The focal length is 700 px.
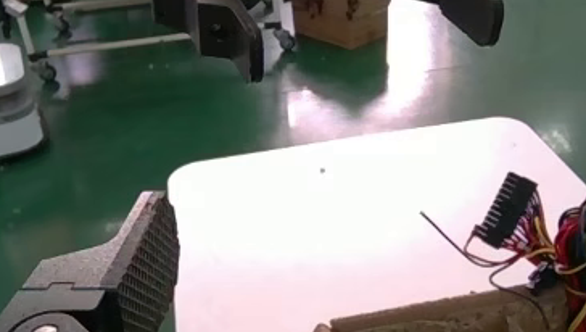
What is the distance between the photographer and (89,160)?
2.456 meters

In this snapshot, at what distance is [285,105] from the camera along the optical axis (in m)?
2.688

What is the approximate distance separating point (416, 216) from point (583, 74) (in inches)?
82.61

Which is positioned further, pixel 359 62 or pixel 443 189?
pixel 359 62

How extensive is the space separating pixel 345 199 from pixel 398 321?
557mm

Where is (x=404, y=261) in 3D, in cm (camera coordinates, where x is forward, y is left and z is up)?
(84.3, -13.7, -11.6)

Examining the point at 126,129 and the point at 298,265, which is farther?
the point at 126,129

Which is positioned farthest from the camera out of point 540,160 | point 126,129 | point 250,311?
point 126,129

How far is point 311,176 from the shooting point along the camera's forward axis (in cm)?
101.9

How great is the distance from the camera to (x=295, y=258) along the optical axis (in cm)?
87.3

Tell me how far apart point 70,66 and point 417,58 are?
1496 mm

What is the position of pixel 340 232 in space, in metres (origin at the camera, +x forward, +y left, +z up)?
(0.908, -0.063, -0.087)

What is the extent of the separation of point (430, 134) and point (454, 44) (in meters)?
2.081

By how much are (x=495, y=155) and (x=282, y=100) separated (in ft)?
5.752

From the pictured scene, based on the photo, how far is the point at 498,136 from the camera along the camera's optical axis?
1063mm

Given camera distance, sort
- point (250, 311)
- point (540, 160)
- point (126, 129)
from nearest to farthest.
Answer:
point (250, 311), point (540, 160), point (126, 129)

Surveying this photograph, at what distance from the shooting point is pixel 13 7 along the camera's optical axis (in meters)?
2.386

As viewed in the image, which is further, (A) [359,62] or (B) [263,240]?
(A) [359,62]

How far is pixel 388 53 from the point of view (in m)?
3.009

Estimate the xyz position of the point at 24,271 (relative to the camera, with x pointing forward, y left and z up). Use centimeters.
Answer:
(198.9, 73.1, -29.1)

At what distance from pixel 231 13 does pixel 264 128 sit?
2.270 m

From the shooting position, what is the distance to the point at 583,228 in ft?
1.262

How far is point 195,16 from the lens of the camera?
0.972 feet
